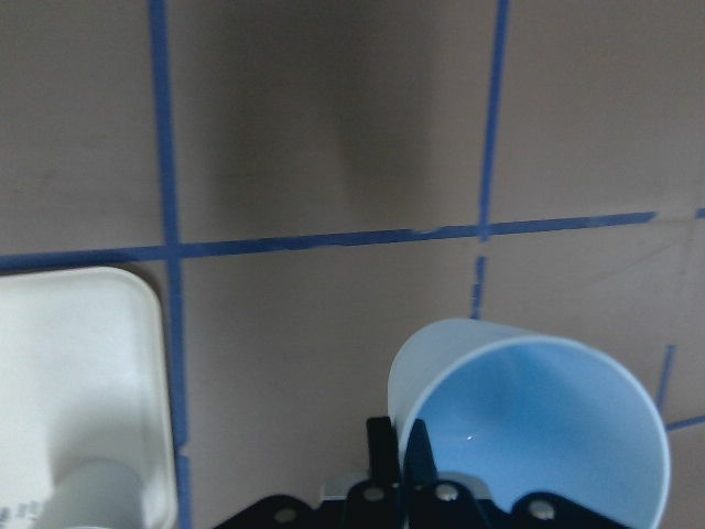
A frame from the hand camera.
Which is closer to the camera if you compare point (441, 335) and point (355, 52)? Use a full sentence.
Of the two, point (441, 335) and point (355, 52), the one nearest the camera is point (441, 335).

What's the distance from my viewpoint to point (87, 355)? Use a full sentence.
Point (87, 355) has a depth from the camera of 35.3 cm.

Is point (213, 338) out past 20 cm from the camera? Reply YES or NO.
YES

Would point (469, 57) be more than 90 cm from the camera in this shot? Reply YES or NO.
NO

Now find how far point (469, 57) is from point (87, 355). Use a full sentence.
The Euclidean distance from point (87, 355) to point (469, 57) measures 36.6 cm.

Work out how far point (415, 100) is from the camera's viewpoint. Use a full sentence.
Seen from the camera, point (415, 100) lies at a depth of 40.2 cm.

What's the z-distance of point (495, 137) from the camera? Use a full sentence.
Relative to the camera, point (495, 137) sits at a depth of 43.1 cm.

